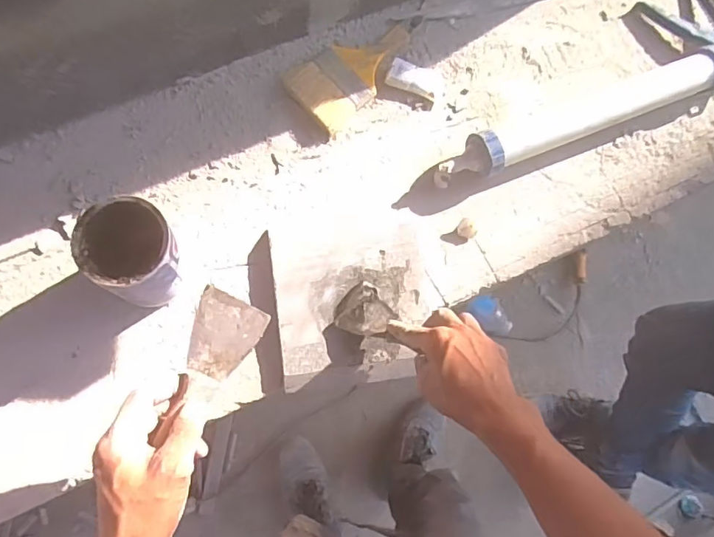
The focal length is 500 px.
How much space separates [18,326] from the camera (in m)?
0.618

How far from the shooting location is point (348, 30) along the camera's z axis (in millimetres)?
763

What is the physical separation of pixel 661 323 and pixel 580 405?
1.448 ft

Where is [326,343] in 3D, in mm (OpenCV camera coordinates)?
(-39, 94, 626)

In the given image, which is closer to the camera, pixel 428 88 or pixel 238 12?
pixel 238 12

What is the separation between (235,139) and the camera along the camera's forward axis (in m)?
0.709

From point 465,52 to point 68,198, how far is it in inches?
24.05

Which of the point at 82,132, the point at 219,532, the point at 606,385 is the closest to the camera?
the point at 82,132

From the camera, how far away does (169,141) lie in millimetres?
700

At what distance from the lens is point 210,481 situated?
4.205ft

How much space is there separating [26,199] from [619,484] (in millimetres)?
1220

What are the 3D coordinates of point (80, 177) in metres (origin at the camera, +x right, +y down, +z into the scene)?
(-0.376, -0.123, 0.673)

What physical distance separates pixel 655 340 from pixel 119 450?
97.1 cm

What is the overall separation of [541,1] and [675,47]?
23.1 centimetres

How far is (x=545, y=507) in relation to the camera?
39.4cm

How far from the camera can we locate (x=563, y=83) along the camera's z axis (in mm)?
781

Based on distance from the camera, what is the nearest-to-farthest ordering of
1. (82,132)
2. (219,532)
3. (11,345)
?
(11,345), (82,132), (219,532)

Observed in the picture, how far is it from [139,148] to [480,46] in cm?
52.8

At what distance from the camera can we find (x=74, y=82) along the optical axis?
63.1cm

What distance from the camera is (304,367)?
24.19 inches

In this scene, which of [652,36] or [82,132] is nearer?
[82,132]

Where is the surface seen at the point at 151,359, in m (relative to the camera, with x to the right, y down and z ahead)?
(-0.258, 0.114, 0.622)

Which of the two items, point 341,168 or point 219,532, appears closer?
point 341,168
